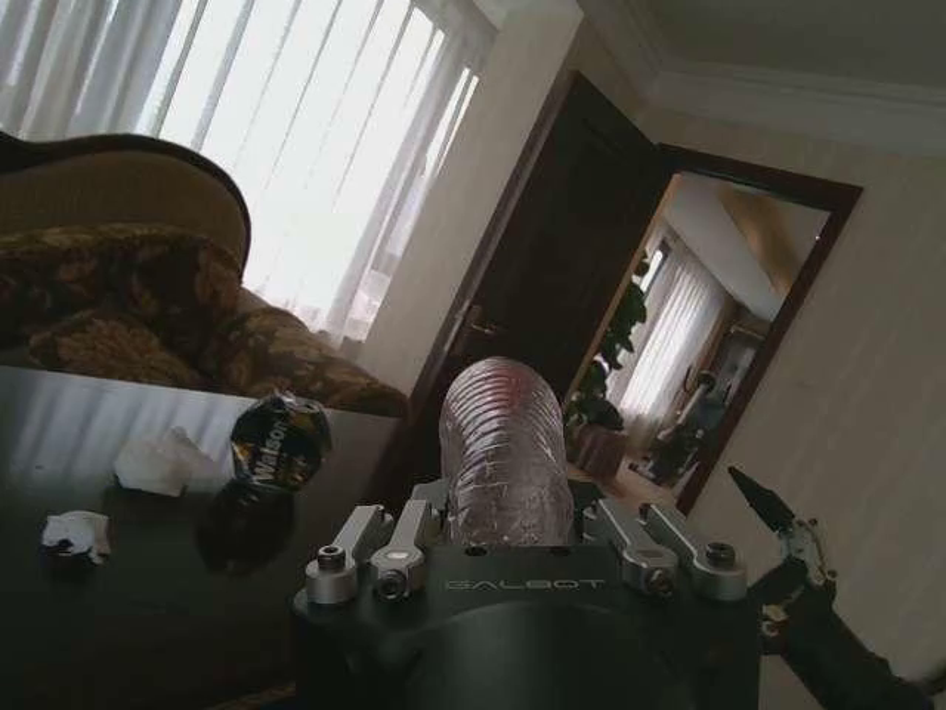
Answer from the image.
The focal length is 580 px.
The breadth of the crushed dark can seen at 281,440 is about 10 centimetres.
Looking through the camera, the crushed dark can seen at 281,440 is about 59 centimetres away.
